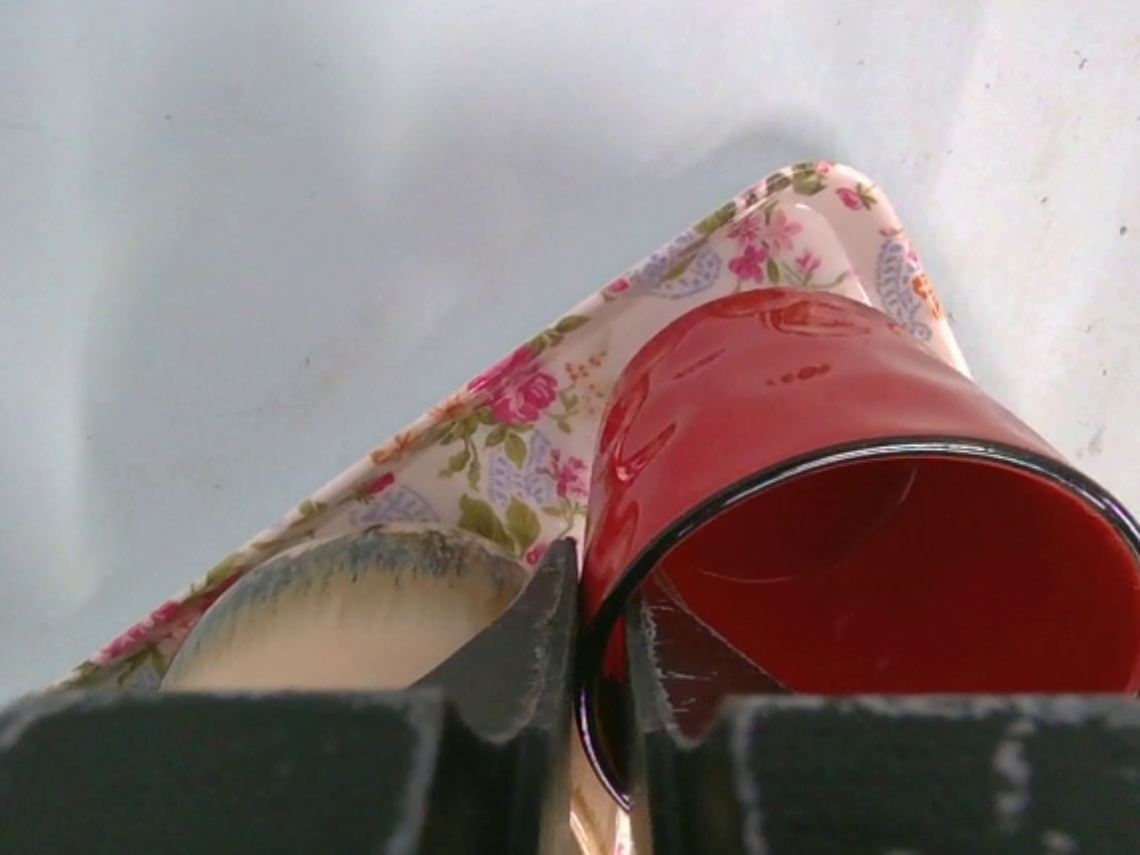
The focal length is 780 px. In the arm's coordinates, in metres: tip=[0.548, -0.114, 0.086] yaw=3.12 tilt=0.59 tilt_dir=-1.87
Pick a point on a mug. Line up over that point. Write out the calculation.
Mug: at (830, 517)
Going straight down, the gripper lands at: (563, 467)
Error right in the image ≈ 0.060 m
Error up in the image ≈ -0.006 m
Image right, in the arm's axes = (cos(yaw), sin(yaw)) = (cos(3.12), sin(3.12)) = (-1.000, 0.022)
Image up, in the arm's axes = (-sin(yaw), cos(yaw)) = (-0.022, -1.000)
Move = error right × image right + error up × image up = 0.060 × (-1.000, 0.022) + (-0.006) × (-0.022, -1.000) = (-0.060, 0.007) m
New position = tip + move = (0.548, -0.114) + (-0.060, 0.007) = (0.488, -0.107) m
Distance to move = √((-0.060)² + 0.007²) = 0.060 m
Lined up before moving (within 0.02 m)? 0.060 ≥ 0.02, so no
